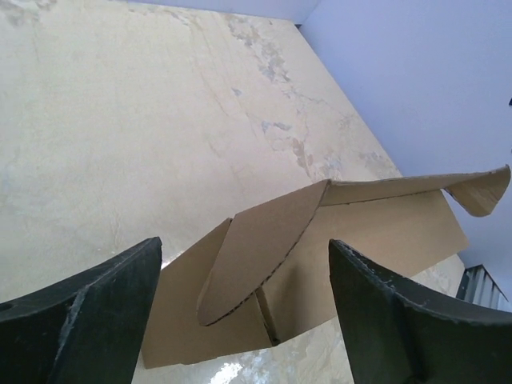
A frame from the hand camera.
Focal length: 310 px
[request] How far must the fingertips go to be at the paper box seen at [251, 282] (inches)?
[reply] The fingertips are 1.7 inches from the paper box seen at [251, 282].
